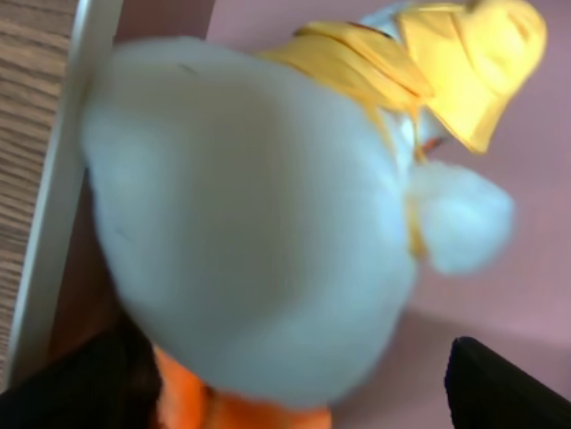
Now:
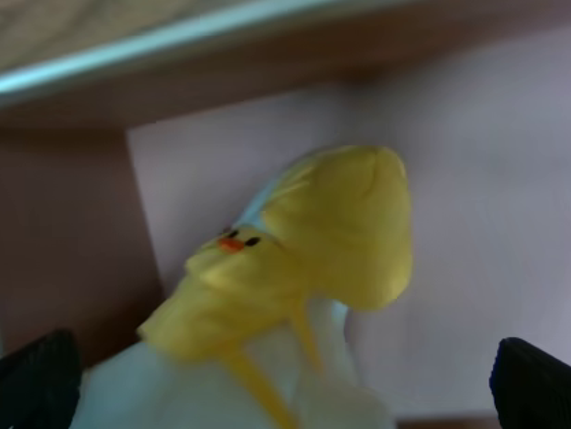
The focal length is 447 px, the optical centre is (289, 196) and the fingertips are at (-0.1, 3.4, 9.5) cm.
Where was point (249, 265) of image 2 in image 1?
[388, 49]
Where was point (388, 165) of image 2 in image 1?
[538, 30]
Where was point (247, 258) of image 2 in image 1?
[385, 42]
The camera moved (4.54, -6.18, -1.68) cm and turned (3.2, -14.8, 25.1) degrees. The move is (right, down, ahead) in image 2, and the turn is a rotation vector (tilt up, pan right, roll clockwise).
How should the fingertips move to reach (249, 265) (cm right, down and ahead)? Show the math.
In image 1: (388, 49)
Lens distortion: small
Without the rotation = (388, 49) rotated by (-3.2, 14.8, -25.1) degrees = (438, 11)
Disparity in y = 11 − 265 = -254 px
Pixels from centre = 11 − 196 = -185 px
Depth = (focal length × move down − pixels from centre × move ahead) ÷ disparity = (447 × (-6.18) − (-185) × (-1.68)) ÷ (-254) = (-2762.46 − 310.8) ÷ (-254) = -3073.26 ÷ (-254) = 12.1 cm
Right of the camera = (x − centre x) × depth ÷ focal length = (249 − 289) × 12.1 ÷ 447 = -1.1 cm
Down from the camera = (y − centre y) × depth ÷ focal length = (265 − 196) × 12.1 ÷ 447 = 1.9 cm
Offset = (right, down, depth) − fingertips = (-1.1, 1.9, 12.1) − (-0.1, 3.4, 9.5) = (-1.0, -1.5, 2.6) cm
Is that point where the fingertips would close? no
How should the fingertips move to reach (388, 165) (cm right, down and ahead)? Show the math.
In image 1: (538, 30)
Lens distortion: small
Without the rotation = (538, 30) rotated by (-3.2, 14.8, -25.1) degrees = (592, -98)
Disparity in y = -98 − 165 = -263 px
Pixels from centre = -98 − 196 = -294 px
Depth = (focal length × move down − pixels from centre × move ahead) ÷ disparity = (447 × (-6.18) − (-294) × (-1.68)) ÷ (-263) = (-2762.46 − 493.92) ÷ (-263) = -3256.38 ÷ (-263) = 12.4 cm
Right of the camera = (x − centre x) × depth ÷ focal length = (388 − 289) × 12.4 ÷ 447 = 2.7 cm
Down from the camera = (y − centre y) × depth ÷ focal length = (165 − 196) × 12.4 ÷ 447 = -0.9 cm
Offset = (right, down, depth) − fingertips = (2.7, -0.9, 12.4) − (-0.1, 3.4, 9.5) = (2.8, -4.3, 2.9) cm
Is that point where the fingertips would close? no
